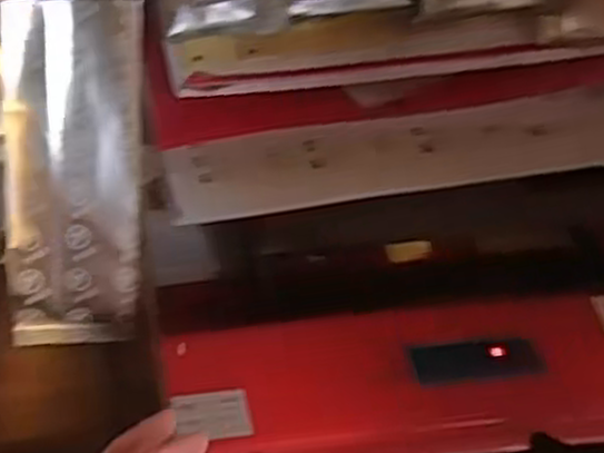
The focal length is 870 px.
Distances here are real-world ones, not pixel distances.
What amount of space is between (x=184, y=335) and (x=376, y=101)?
0.779 feet

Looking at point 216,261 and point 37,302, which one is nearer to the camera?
point 37,302

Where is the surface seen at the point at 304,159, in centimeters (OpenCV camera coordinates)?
(-0.1, -4.5, 59.7)

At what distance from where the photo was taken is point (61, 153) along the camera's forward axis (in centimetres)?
49.1

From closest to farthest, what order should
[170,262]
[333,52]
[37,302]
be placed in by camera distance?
[37,302] < [333,52] < [170,262]

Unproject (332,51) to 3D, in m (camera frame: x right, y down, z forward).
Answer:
(0.017, -0.117, 0.599)

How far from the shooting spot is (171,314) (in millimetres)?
690

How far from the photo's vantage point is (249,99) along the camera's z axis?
585 mm

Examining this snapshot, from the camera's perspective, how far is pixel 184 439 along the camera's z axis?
16.50 inches

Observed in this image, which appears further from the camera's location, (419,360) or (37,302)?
(419,360)

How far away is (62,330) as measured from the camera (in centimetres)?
53.1

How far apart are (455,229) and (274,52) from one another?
0.763 feet

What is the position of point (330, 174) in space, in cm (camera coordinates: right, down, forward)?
(1.6, -3.6, 60.3)

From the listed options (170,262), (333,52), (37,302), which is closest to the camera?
(37,302)

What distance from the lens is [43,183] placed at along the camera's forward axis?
1.616ft

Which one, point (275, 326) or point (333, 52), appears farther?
point (275, 326)

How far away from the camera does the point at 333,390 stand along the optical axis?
2.394 feet

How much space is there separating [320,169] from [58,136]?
187 mm

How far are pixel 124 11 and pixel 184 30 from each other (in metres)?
0.07

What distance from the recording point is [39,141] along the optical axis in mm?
488

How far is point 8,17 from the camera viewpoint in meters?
0.47

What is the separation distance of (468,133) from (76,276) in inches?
11.12

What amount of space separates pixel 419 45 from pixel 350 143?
78mm
